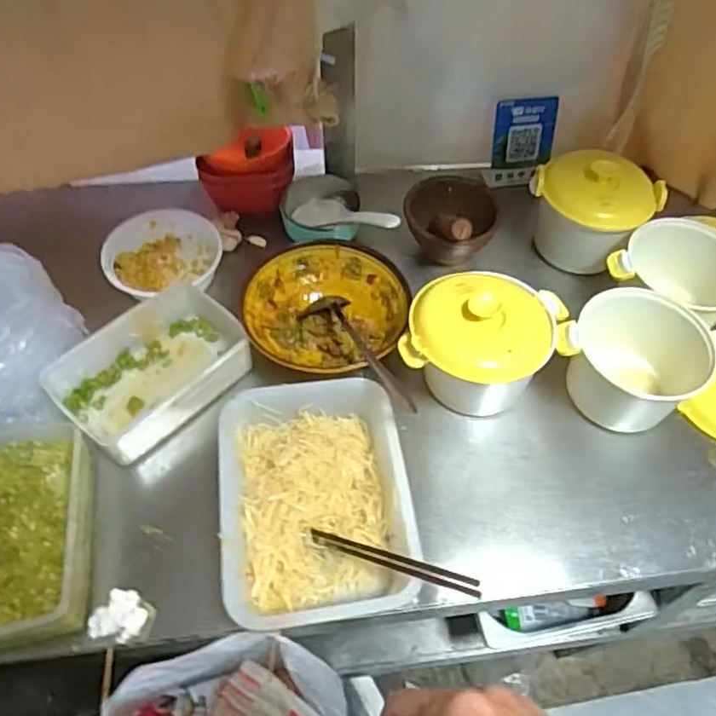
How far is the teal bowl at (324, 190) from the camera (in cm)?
101.0
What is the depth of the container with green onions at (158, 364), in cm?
81.8
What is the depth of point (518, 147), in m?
1.045
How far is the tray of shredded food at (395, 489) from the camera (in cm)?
73.2
